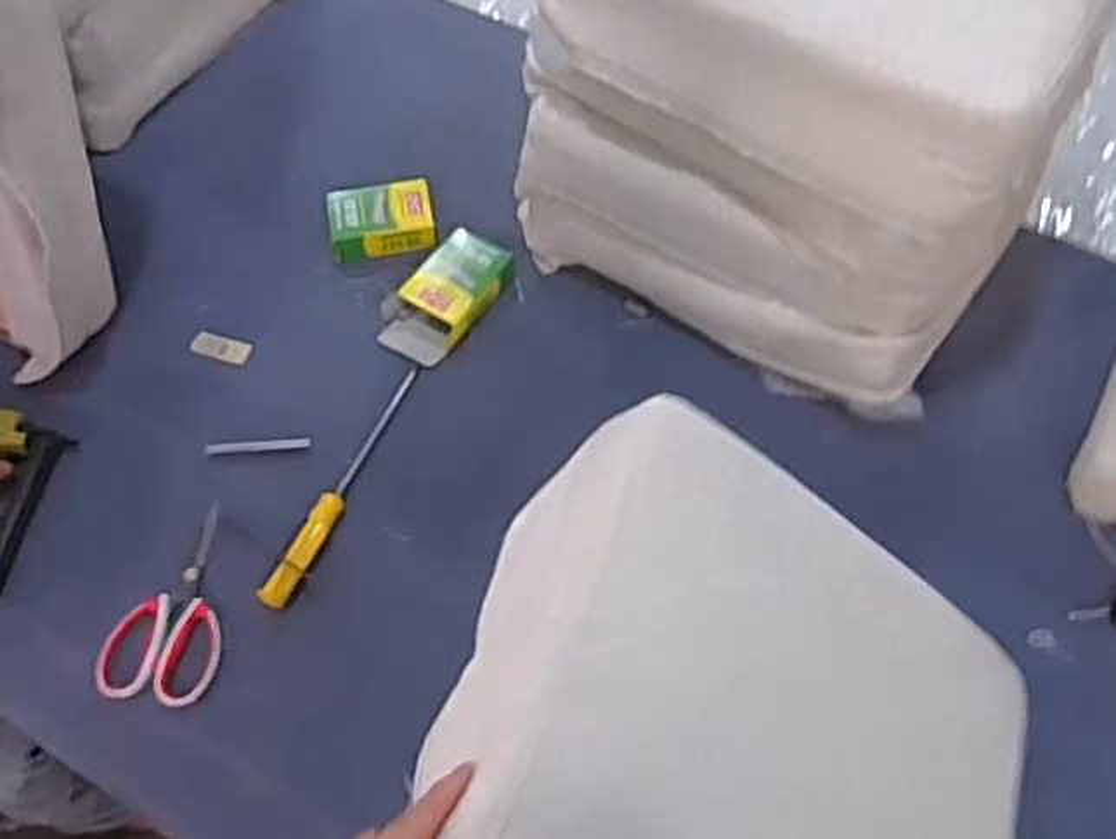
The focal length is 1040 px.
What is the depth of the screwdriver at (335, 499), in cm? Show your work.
Edge pixels: (420, 366), (267, 607)
Actual size parallel to the image plane ~ 27.2 cm
Size in the image = sqrt((420 - 267)**2 + (607 - 366)**2) = 285 px
Distance from the camera = focal length * actual size / size in the image = 1040 * 27.2 / 285 = 99.3 cm
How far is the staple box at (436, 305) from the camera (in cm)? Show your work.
Edge pixels: (493, 243), (394, 352)
Actual size parallel to the image plane ~ 15.7 cm
Size in the image = sqrt((493 - 394)**2 + (352 - 243)**2) = 147 px
Distance from the camera = focal length * actual size / size in the image = 1040 * 15.7 / 147 = 111.1 cm
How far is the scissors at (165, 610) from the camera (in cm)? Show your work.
Edge pixels: (219, 518), (94, 673)
Actual size parallel to the image plane ~ 17.8 cm
Size in the image = sqrt((219 - 94)**2 + (673 - 518)**2) = 199 px
Distance from the camera = focal length * actual size / size in the image = 1040 * 17.8 / 199 = 93.0 cm
